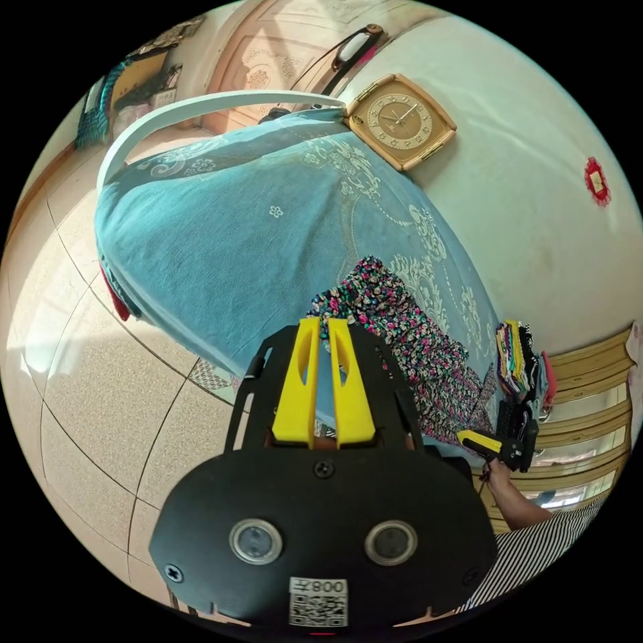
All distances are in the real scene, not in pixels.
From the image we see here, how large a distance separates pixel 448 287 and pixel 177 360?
4.426ft

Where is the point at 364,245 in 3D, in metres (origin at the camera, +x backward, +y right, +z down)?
(-0.457, 0.104, -0.213)

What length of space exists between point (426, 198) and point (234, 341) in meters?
1.313

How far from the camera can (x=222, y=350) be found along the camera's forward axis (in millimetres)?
258

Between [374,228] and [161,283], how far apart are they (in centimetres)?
53.8

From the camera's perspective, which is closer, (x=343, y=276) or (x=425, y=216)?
(x=343, y=276)

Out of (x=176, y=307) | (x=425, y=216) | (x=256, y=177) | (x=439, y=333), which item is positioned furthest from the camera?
(x=425, y=216)

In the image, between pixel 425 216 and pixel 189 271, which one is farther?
pixel 425 216

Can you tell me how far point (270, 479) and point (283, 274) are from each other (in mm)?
303

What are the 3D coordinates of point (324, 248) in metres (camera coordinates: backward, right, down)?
(-0.375, 0.000, -0.164)

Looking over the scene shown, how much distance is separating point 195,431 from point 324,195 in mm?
1131

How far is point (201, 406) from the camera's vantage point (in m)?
0.781

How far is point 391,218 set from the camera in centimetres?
58.5

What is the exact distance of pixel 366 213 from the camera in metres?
0.504

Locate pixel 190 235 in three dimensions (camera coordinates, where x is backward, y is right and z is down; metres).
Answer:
(-0.234, -0.214, -0.146)

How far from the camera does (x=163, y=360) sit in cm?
73.3

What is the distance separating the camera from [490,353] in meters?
0.981

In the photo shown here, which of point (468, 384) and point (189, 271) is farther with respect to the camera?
point (468, 384)

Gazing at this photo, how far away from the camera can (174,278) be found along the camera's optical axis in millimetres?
220

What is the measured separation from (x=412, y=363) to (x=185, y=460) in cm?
112.8

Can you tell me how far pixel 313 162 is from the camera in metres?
0.437

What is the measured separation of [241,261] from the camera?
0.274 meters

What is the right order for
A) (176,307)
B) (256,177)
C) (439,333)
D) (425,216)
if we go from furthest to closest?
(425,216) → (439,333) → (256,177) → (176,307)
